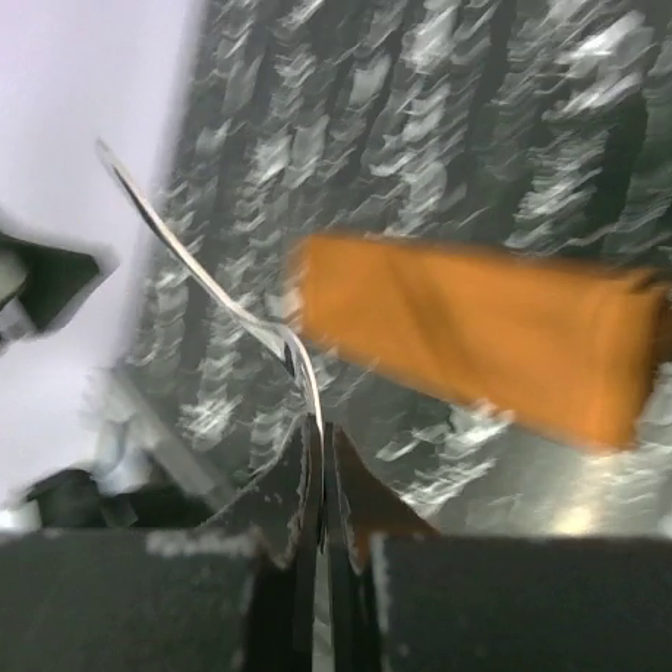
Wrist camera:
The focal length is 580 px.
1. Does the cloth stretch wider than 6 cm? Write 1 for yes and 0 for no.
1
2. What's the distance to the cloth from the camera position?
28.8 cm
